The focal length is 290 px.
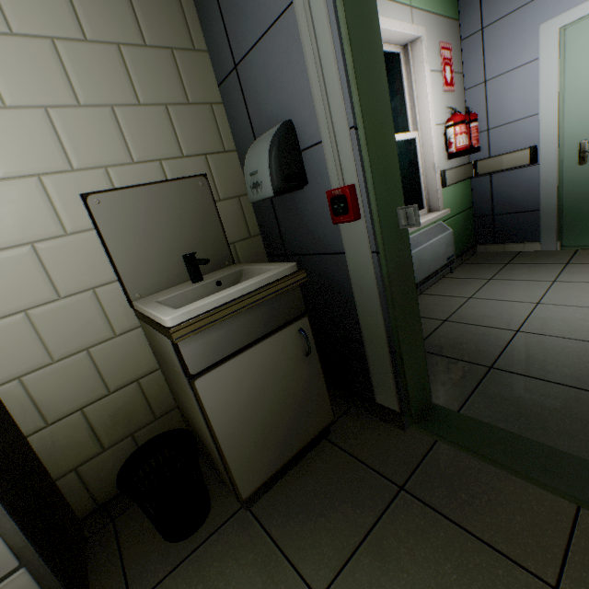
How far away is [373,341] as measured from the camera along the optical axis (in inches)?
57.7

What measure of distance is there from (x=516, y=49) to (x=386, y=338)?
3.58m

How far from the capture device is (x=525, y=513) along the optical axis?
41.6 inches

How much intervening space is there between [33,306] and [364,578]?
163cm

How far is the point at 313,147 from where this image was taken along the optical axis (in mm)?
1293

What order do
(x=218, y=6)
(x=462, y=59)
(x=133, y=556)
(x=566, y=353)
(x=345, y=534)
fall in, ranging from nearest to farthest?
(x=345, y=534) → (x=133, y=556) → (x=218, y=6) → (x=566, y=353) → (x=462, y=59)

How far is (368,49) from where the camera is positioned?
3.56 ft

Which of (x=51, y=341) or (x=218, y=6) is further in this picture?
(x=218, y=6)

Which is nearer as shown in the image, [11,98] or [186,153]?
[11,98]

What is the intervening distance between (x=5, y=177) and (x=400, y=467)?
2.04 meters

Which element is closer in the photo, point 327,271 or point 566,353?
point 327,271

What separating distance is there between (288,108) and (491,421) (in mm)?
1766

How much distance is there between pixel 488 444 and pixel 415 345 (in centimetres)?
51

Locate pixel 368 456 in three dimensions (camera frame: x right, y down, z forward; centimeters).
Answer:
(36, 79, 144)

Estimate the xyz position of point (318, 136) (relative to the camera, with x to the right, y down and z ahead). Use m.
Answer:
(0.10, -0.67, 1.25)

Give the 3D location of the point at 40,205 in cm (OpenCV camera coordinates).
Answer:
(-105, -37, 122)

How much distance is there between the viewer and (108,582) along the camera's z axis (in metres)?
1.20

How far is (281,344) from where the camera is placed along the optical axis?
1.32m

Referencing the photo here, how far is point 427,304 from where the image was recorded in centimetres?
285

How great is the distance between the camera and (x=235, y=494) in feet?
4.13

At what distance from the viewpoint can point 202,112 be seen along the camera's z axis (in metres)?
1.59

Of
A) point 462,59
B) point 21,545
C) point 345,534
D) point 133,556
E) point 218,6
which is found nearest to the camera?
point 21,545

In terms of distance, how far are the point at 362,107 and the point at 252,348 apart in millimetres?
1020
